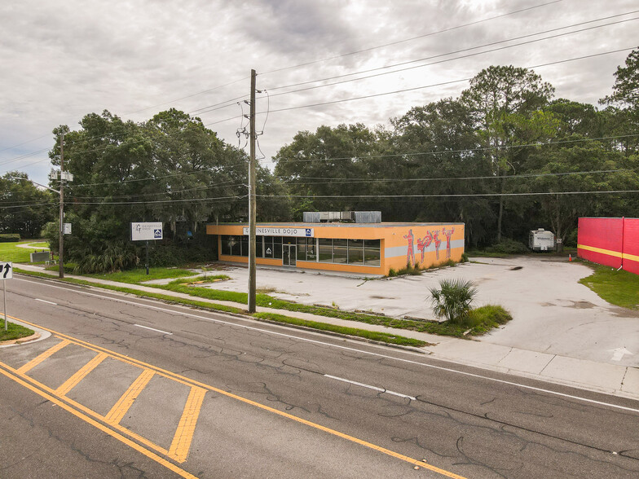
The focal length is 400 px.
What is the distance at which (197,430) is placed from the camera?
7422 mm

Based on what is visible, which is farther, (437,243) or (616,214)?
(616,214)

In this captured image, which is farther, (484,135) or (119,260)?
(484,135)

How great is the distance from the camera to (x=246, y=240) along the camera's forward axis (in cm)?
4088

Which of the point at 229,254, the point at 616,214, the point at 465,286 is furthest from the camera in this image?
the point at 616,214

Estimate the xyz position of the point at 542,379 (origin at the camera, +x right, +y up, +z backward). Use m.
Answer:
(5.94, -3.72, -10.55)

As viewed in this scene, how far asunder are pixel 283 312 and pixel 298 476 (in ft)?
42.4

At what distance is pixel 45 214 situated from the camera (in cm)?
7275

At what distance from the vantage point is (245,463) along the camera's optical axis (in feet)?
20.7

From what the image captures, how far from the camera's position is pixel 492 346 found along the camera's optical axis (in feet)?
44.2

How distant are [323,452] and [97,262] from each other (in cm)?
3294

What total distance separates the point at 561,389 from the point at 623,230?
95.4 feet

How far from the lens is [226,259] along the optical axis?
140 ft

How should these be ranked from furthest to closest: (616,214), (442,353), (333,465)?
(616,214) → (442,353) → (333,465)

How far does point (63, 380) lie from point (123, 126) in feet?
103

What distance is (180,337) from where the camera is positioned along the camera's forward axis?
47.3ft

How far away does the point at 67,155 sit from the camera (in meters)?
38.3

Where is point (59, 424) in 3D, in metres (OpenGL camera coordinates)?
(-5.05, -3.59, -7.71)

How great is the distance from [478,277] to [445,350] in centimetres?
1976

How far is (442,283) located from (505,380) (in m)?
6.28

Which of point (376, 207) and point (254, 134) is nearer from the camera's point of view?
point (254, 134)

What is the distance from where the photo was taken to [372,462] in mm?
6402

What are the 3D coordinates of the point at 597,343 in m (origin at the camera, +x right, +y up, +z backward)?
(9.55, -3.57, -13.62)
